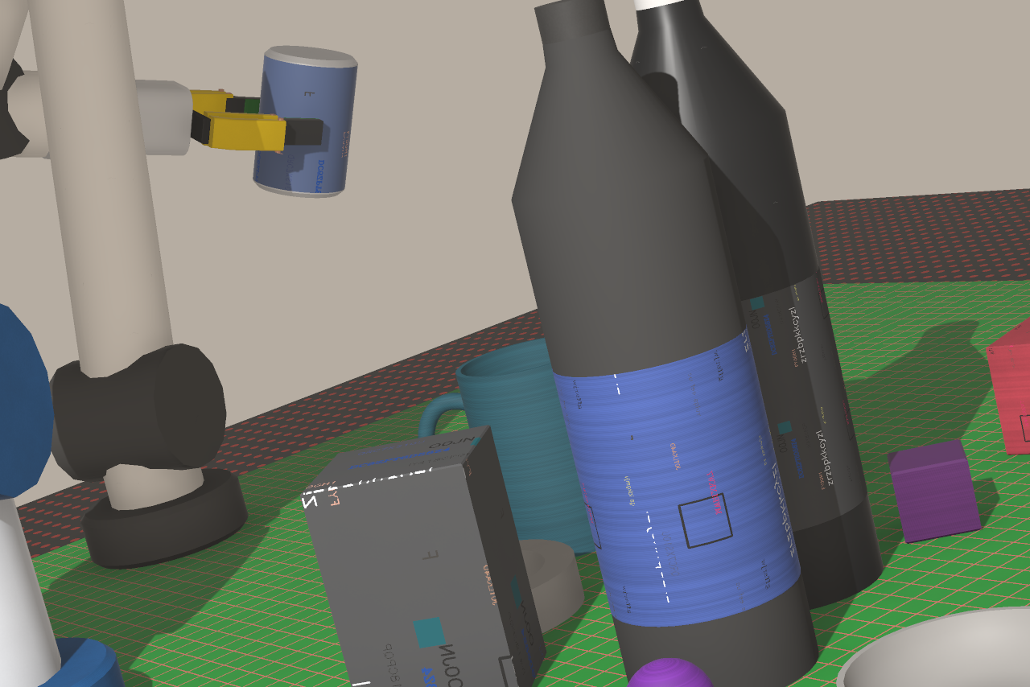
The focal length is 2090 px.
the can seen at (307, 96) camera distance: 163 centimetres
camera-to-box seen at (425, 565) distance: 96 centimetres
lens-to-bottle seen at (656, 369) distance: 88 centimetres
